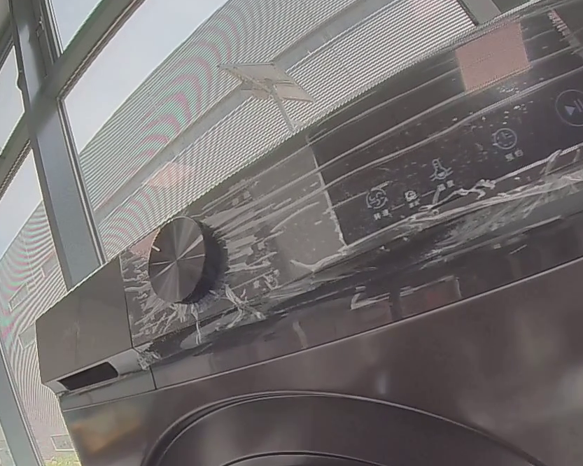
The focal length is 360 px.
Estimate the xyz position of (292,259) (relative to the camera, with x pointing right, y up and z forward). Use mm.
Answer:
(1, -14, 205)

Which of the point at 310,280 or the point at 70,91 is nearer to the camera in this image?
the point at 310,280

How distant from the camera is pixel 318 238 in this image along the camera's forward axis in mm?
200

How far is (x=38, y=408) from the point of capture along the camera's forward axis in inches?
64.90

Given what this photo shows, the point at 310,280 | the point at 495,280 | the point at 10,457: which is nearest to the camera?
the point at 495,280

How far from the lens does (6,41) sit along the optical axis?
1771mm

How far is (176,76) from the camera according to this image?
1193 mm

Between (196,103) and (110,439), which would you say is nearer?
(110,439)

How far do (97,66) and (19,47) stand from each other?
57.2cm

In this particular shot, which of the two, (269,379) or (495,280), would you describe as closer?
(495,280)

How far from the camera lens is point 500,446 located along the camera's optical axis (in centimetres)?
16.1

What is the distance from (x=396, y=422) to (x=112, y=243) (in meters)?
1.362

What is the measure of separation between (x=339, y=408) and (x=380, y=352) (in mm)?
49

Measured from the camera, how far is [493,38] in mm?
171

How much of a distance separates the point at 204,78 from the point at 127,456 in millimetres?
1123

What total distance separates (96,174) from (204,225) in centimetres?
138.7

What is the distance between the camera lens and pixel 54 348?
33.2 cm

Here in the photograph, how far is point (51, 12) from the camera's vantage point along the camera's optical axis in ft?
5.021

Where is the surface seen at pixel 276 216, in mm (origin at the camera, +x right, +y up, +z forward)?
(-9, 10, 217)

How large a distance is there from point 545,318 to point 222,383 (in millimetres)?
196

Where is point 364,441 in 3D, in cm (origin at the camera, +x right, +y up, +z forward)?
(4.9, -12.4, 19.9)

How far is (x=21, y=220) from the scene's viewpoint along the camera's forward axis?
66.40 inches

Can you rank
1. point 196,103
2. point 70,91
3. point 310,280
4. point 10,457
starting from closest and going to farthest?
1. point 310,280
2. point 196,103
3. point 70,91
4. point 10,457
